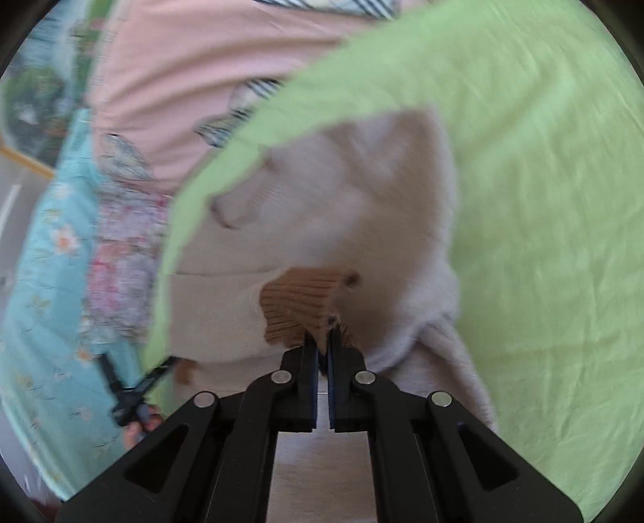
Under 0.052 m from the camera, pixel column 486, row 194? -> no
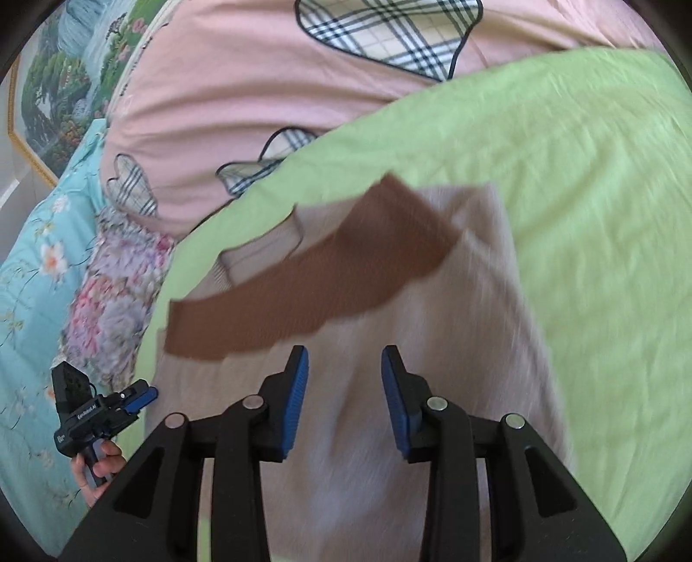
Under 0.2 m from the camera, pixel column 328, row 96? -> no
